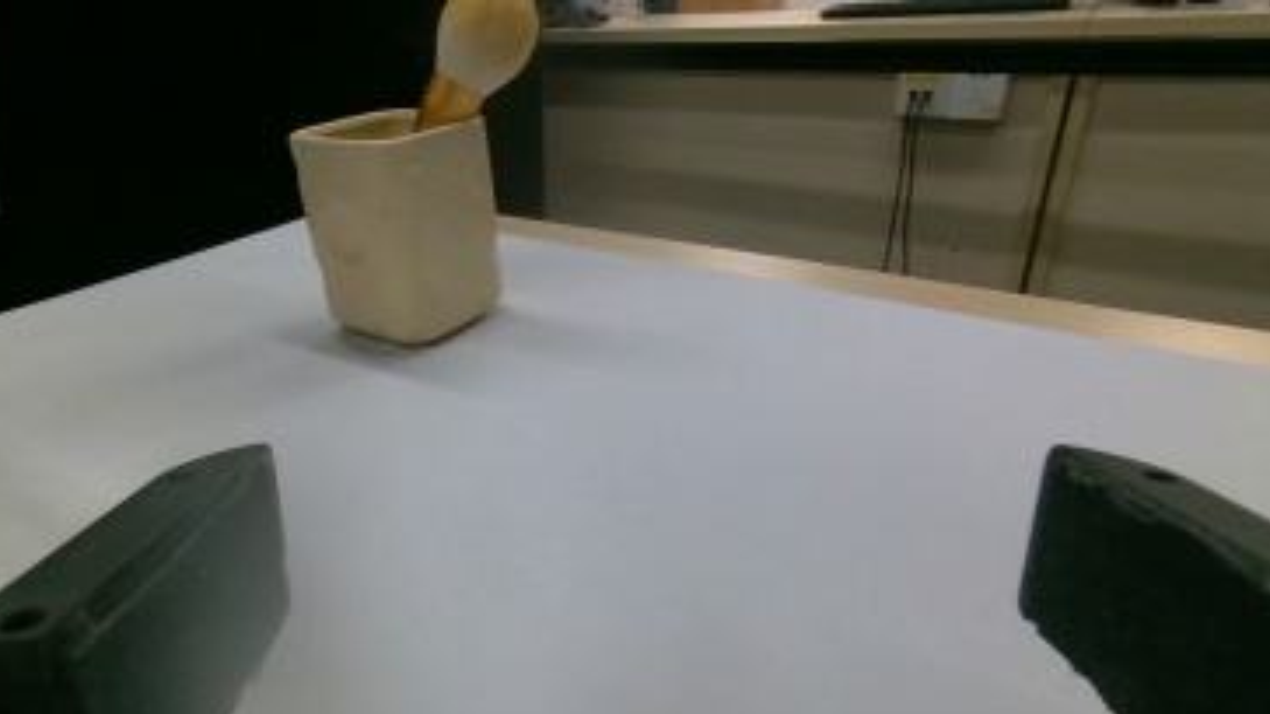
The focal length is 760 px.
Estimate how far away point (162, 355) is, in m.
0.422
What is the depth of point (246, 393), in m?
0.377
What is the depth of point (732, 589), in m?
0.237
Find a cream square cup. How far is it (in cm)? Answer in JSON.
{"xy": [397, 183], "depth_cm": 36.3}
